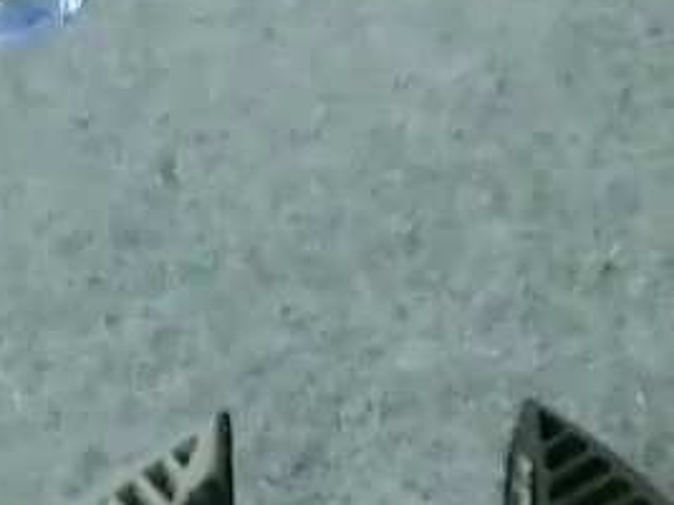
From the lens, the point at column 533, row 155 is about 41.9 cm away.
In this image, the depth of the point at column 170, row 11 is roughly 51.5 cm.
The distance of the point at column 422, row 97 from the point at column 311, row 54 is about 5.8 cm.
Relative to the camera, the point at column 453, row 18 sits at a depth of 47.6 cm.
